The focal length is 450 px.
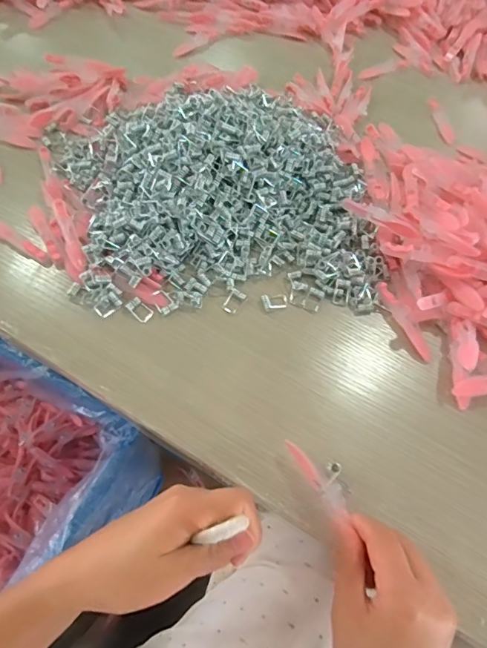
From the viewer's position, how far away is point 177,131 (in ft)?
1.42

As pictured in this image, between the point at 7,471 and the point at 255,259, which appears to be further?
the point at 7,471

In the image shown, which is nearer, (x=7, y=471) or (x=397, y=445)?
(x=397, y=445)

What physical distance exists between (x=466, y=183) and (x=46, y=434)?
0.75 metres

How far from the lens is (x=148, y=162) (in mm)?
428

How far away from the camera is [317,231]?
0.43 meters

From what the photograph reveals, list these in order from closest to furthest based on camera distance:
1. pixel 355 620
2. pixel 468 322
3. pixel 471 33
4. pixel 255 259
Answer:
pixel 355 620, pixel 468 322, pixel 255 259, pixel 471 33

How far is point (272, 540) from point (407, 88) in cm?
54.8

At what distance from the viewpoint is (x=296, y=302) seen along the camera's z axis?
40.2 centimetres

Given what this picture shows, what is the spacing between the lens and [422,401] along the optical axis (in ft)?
1.18

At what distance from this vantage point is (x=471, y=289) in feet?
1.25

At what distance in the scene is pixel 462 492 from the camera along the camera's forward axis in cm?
32.4

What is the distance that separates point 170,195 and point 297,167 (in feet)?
0.43

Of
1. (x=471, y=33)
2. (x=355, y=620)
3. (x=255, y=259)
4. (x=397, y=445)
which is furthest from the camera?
(x=471, y=33)

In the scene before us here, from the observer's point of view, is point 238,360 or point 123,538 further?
point 238,360

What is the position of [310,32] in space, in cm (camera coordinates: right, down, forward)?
(9.1, -39.5, 60.9)

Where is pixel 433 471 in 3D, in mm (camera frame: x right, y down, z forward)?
(141, 109, 332)

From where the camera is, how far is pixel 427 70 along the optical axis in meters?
0.58

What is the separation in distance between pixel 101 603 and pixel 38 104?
517 millimetres

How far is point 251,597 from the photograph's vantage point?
35.2 centimetres

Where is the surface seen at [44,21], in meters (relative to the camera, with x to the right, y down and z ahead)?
(-0.269, -0.410, 0.606)

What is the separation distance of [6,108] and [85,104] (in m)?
0.09
